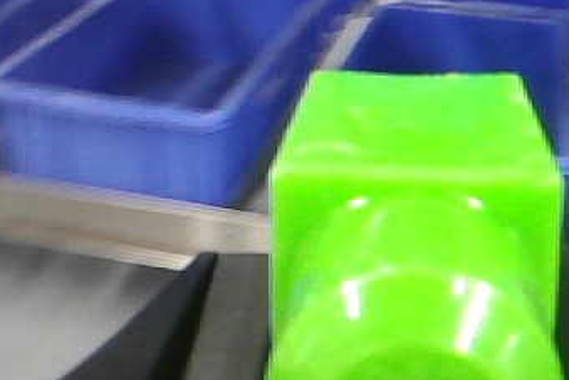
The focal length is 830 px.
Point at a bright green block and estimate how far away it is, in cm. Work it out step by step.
Pixel: (415, 209)
Edges: (271, 290), (558, 290)
Apparent size = 558 - 271 = 287 px
Real size: about 3.6 cm
Depth = focal length * real size / apparent size = 830 * 3.6 / 287 = 10.4 cm
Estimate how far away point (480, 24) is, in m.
1.449
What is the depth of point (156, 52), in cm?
157.7
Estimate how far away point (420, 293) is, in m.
0.089
